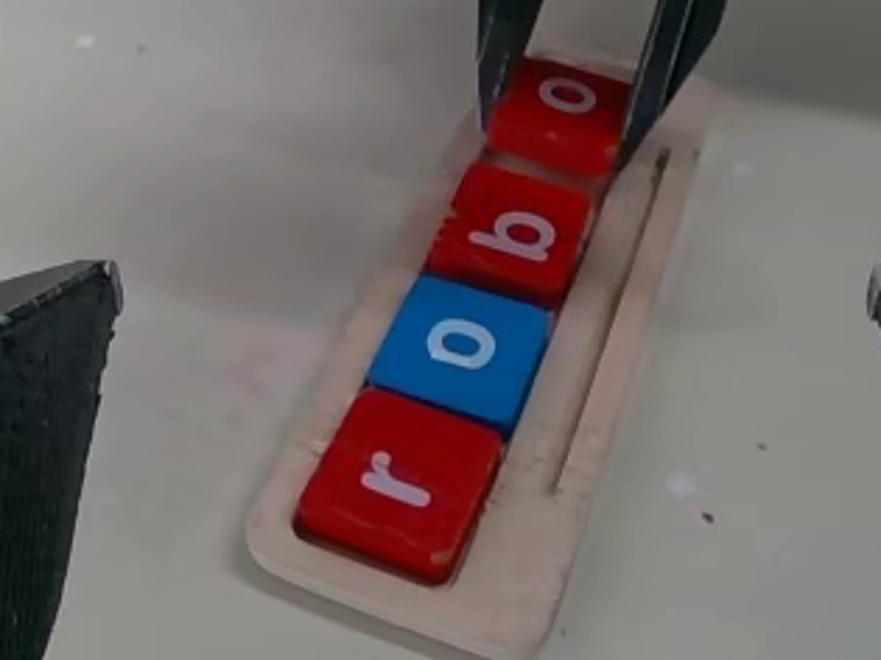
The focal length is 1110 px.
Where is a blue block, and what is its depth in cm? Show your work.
Pixel: (462, 348)
Edges: (392, 324), (532, 373)
Apparent size = sqrt((532 - 392)^2 + (373 - 324)^2) = 148 px
Physical size ≈ 3.1 cm
Depth = focal length * physical size / apparent size = 1110 * 3.1 / 148 = 23.2 cm
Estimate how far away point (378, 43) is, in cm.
30.0
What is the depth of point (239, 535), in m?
0.20
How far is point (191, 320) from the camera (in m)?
0.23
